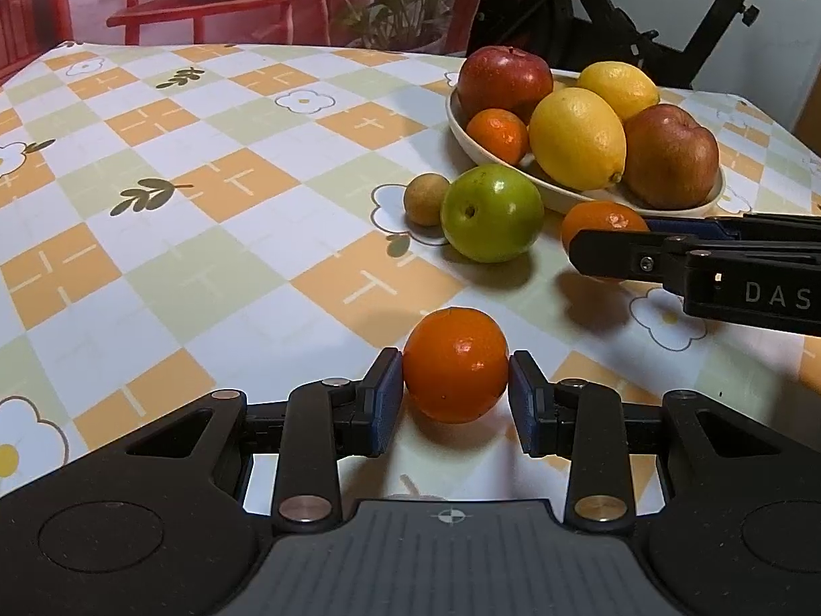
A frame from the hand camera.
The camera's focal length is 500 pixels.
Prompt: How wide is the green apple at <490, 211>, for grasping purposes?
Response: Probably around 4.5 cm.

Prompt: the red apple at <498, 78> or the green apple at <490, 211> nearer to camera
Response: The green apple.

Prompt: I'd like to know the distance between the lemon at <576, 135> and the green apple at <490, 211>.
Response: It comes to 8.7 cm.

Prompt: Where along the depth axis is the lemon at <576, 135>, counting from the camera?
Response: Roughly 26.2 cm.

